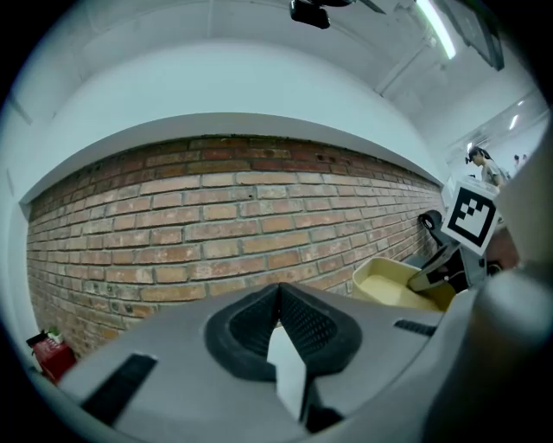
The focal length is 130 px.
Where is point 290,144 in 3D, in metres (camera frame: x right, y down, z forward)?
(0.061, -0.339, 0.527)

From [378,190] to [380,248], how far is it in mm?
334

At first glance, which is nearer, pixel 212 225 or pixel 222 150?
pixel 212 225

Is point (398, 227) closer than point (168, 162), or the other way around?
point (168, 162)

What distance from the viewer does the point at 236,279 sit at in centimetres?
35.8

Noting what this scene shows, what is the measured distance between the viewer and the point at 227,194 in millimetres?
410

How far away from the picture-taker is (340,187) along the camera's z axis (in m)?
0.550

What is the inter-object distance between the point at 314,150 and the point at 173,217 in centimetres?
63.0

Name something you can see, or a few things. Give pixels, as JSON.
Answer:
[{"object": "long lamp", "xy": [435, 26]}]

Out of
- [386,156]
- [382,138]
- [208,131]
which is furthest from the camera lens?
[386,156]

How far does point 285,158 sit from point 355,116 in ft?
1.696

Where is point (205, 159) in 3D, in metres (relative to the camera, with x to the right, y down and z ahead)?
(-0.260, -0.221, 0.413)

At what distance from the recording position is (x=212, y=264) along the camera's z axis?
35.1 centimetres

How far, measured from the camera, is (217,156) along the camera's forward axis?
16.86 inches

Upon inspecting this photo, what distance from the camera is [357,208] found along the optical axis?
0.550m

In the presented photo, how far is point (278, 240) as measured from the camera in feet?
1.377

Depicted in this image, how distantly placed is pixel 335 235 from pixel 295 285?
17.26 inches

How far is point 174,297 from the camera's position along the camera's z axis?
0.296 metres
